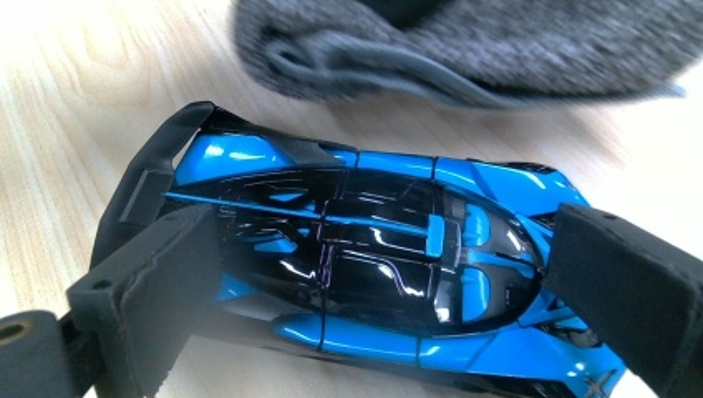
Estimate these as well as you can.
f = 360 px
Ranking pixel [19, 302] and pixel [431, 355] by depth, the farther comes out as pixel [19, 302].
Along the camera's viewing axis, the cloth at [463, 42] is 104 millimetres out.
Along the optical axis, pixel [562, 95] is offset behind pixel [169, 345] by 40 millimetres.
Pixel [382, 168] has a depth from the camera of 110 millimetres.
